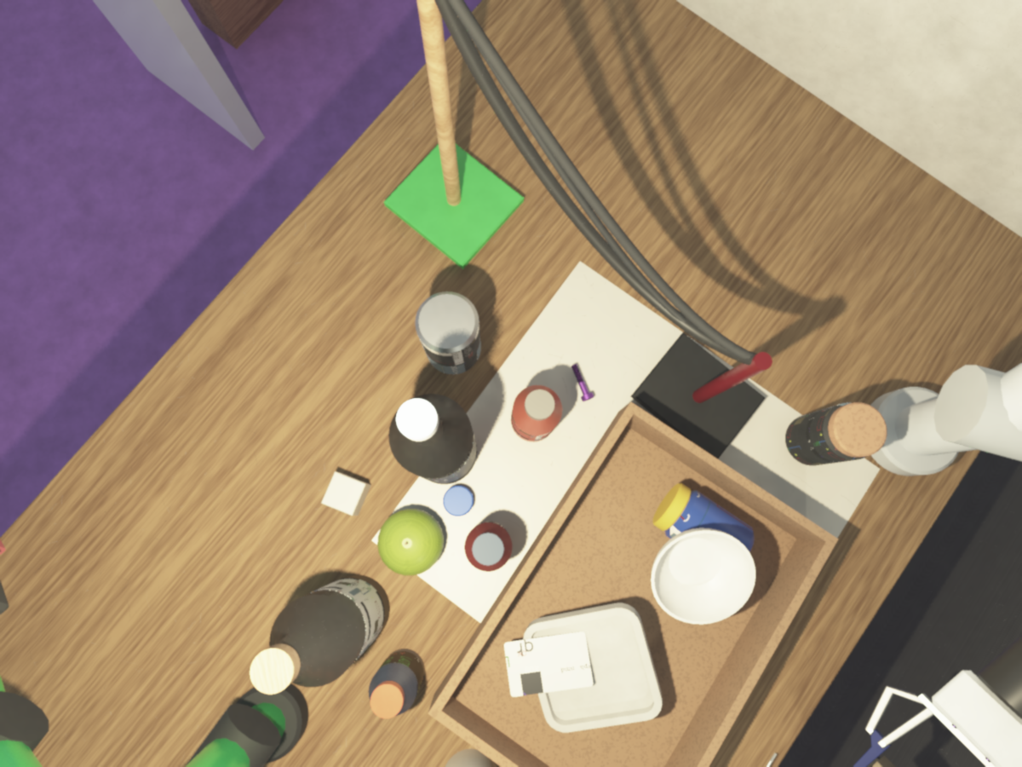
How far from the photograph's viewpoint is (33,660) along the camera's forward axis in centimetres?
76.2

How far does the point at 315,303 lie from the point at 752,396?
534 mm

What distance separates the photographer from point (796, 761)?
1110 millimetres

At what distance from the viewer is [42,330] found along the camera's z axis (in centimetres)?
177.6

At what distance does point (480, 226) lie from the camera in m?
0.848

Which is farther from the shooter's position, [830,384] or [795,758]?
[795,758]

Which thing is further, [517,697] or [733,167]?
[733,167]

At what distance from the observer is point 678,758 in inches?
28.97

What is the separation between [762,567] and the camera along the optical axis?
0.795 meters

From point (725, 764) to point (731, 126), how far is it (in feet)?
2.500

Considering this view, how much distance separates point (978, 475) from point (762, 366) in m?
0.841

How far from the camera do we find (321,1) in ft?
6.442

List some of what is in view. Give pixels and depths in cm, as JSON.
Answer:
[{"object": "jar", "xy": [836, 435], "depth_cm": 70.5}, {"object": "block", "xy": [346, 493], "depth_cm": 76.5}]

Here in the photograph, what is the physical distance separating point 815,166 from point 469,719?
2.563ft

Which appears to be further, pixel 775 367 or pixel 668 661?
pixel 775 367

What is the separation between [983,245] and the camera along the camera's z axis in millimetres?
876

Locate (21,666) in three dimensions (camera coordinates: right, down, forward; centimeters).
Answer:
(-53.6, 30.9, 76.0)

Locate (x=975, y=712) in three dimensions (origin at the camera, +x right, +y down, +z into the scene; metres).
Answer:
(0.435, 0.308, 0.650)
